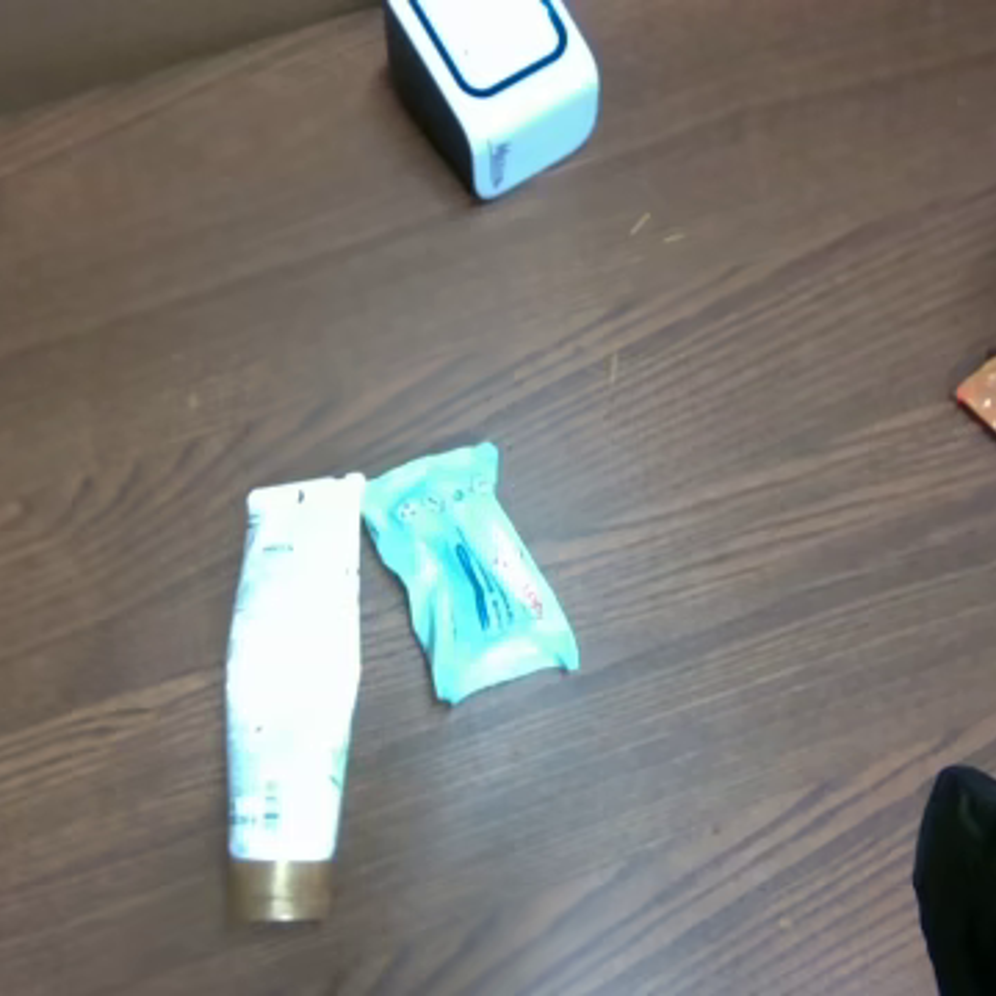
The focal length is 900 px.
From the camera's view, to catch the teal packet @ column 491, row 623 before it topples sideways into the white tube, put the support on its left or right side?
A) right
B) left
B

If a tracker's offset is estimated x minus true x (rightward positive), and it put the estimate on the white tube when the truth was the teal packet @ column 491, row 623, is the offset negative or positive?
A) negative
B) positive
A

